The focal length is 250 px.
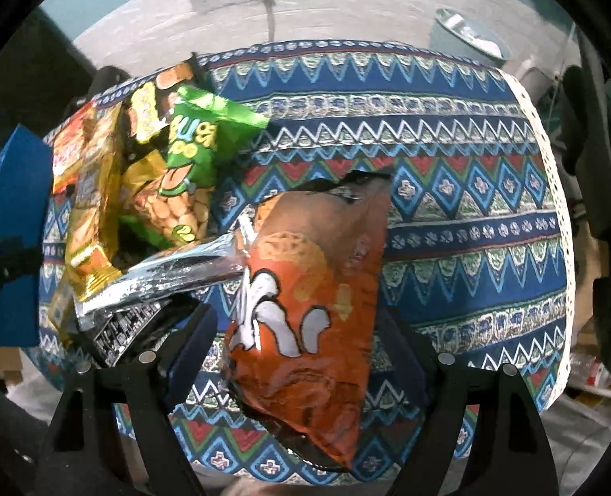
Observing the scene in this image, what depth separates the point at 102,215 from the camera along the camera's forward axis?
118mm

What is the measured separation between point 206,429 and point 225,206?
0.585ft

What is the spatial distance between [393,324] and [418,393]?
0.032 meters

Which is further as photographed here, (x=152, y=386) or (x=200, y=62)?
(x=200, y=62)

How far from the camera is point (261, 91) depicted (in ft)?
0.640

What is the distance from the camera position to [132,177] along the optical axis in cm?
16.7

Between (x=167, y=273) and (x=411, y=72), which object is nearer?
(x=167, y=273)

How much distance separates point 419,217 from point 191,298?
18.7 centimetres

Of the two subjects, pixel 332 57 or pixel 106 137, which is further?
pixel 332 57

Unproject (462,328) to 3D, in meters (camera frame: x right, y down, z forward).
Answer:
(0.122, 0.063, 0.154)

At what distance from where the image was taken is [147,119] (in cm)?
16.7

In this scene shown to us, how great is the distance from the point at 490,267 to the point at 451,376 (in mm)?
144

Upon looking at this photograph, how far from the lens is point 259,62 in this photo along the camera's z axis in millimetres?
191

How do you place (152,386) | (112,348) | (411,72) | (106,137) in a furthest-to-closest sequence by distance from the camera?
(411,72) > (106,137) > (112,348) > (152,386)

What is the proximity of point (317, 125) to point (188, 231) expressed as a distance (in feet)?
0.448

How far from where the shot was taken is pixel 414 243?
0.568ft

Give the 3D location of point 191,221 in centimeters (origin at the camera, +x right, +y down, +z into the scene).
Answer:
(-7.8, -1.8, 15.5)

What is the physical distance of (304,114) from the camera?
194 mm

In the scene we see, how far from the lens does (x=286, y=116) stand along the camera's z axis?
19.4 centimetres

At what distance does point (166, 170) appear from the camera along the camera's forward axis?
0.138 metres

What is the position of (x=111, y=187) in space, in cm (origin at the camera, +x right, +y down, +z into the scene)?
(-14.6, -4.5, 13.8)

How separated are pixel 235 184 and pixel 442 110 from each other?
206mm

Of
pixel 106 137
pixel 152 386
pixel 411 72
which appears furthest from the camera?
pixel 411 72
